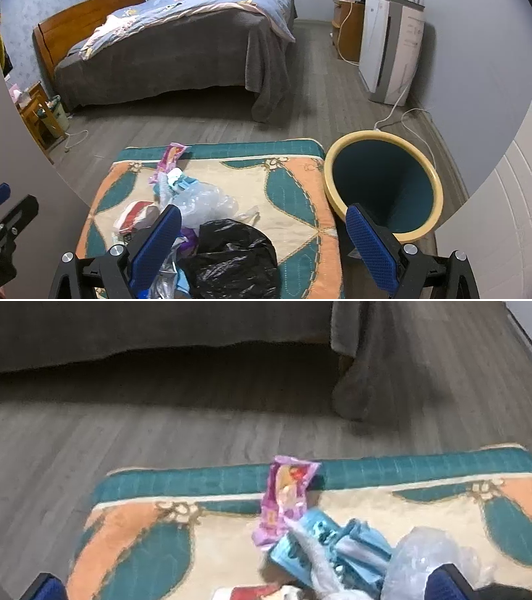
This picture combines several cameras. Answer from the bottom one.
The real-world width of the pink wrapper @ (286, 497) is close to 4 centimetres.
